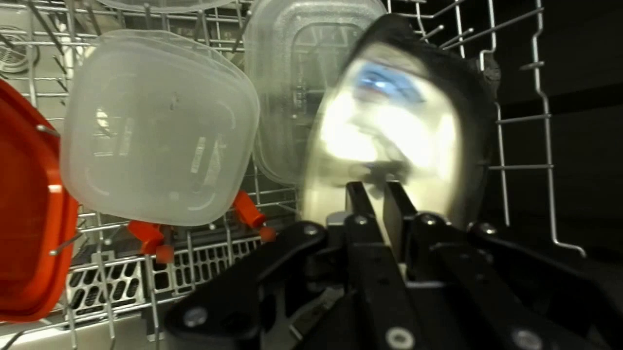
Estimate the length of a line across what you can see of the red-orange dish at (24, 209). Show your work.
Actual span ≈ 17.2 cm
Edges: (38, 112), (38, 319)
Span in pixels = 319 − 112 = 207 px
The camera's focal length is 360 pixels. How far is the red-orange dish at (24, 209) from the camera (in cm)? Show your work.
Depth = focal length × actual span / span in pixels = 360 × 17.2 / 207 = 29.9 cm
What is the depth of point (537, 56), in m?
0.398
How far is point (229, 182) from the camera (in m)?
0.317
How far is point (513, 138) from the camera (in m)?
0.437
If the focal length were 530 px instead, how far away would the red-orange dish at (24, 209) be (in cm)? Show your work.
Depth = focal length × actual span / span in pixels = 530 × 17.2 / 207 = 44.0 cm
